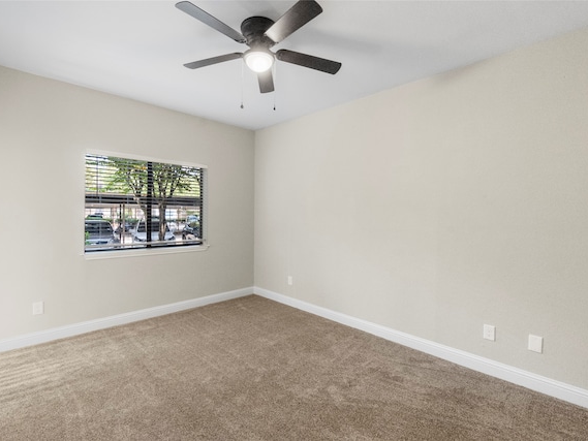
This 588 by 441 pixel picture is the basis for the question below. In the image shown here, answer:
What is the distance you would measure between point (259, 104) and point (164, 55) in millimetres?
1285

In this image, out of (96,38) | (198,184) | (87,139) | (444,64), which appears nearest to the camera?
(96,38)

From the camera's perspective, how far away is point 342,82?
2964 mm

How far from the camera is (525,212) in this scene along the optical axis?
2.36m

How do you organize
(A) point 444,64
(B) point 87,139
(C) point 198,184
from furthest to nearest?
(C) point 198,184 > (B) point 87,139 > (A) point 444,64

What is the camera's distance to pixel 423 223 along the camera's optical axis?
9.59 feet

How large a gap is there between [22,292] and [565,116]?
4.70m

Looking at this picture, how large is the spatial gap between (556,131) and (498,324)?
1513mm

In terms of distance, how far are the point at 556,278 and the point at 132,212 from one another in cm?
401

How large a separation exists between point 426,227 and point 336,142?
1442mm

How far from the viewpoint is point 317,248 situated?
12.7 ft

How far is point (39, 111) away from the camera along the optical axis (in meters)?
2.82

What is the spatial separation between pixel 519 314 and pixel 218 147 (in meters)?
3.77

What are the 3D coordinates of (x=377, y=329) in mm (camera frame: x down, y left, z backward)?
(1152, -877, -3230)

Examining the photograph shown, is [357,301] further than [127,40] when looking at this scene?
Yes

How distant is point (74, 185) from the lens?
3.04 metres

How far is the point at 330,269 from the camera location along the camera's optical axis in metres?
3.72

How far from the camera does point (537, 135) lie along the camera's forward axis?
2307mm

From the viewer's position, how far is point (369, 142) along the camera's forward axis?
131 inches

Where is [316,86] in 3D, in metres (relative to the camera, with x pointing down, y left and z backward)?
(-1.34, -0.22, -3.05)

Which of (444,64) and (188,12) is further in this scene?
(444,64)

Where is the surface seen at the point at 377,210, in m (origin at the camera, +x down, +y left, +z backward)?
(-0.11, -0.88, -3.26)

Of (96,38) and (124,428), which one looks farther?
(96,38)
